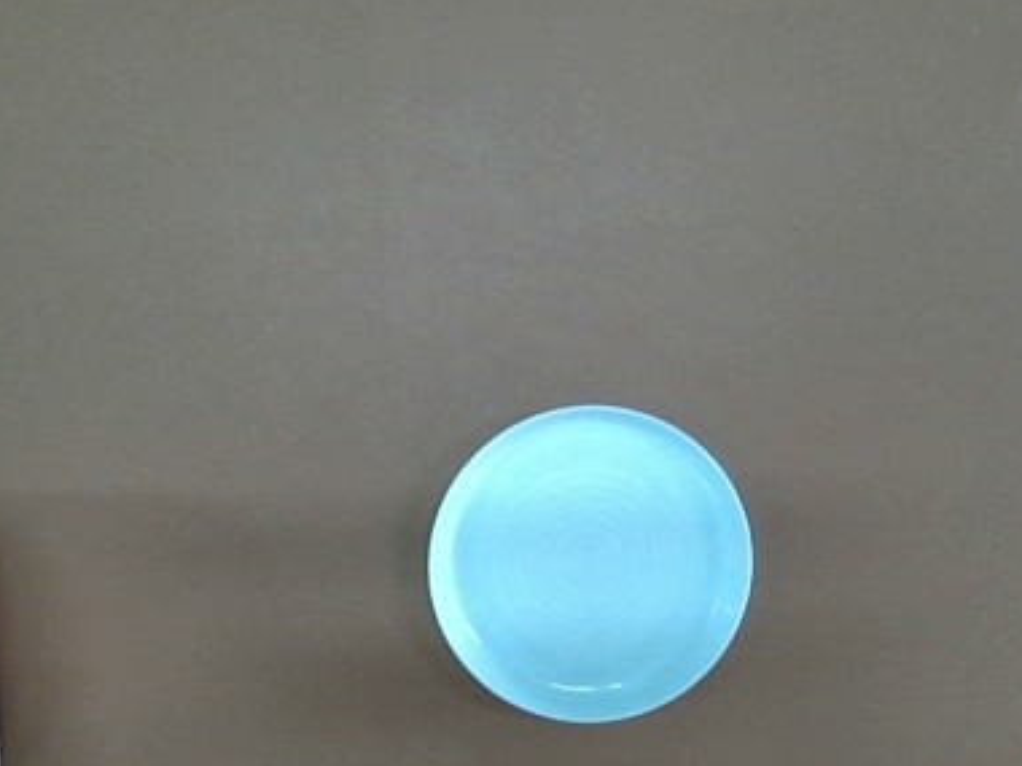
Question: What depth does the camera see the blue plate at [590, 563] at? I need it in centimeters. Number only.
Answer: 60.5

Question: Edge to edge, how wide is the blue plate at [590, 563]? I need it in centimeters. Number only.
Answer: 18.2

